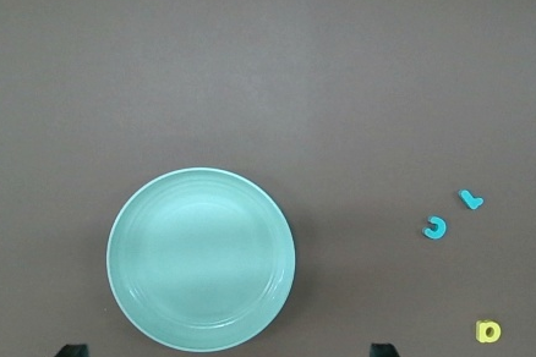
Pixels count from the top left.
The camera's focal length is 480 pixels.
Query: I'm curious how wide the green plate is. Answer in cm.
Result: About 19.8 centimeters.
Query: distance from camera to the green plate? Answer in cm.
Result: Its depth is about 52.1 centimeters.
